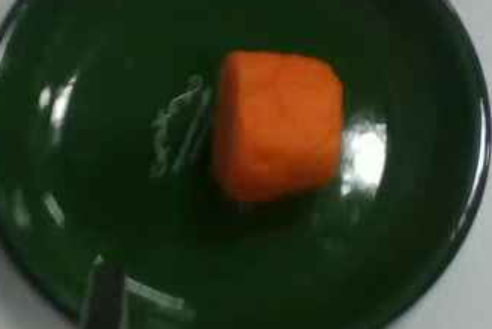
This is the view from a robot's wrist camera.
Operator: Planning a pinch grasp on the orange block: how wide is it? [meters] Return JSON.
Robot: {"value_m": 0.056}
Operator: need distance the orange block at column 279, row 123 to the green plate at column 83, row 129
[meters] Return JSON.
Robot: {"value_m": 0.101}
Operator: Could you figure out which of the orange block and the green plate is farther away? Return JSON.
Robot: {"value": "green plate"}
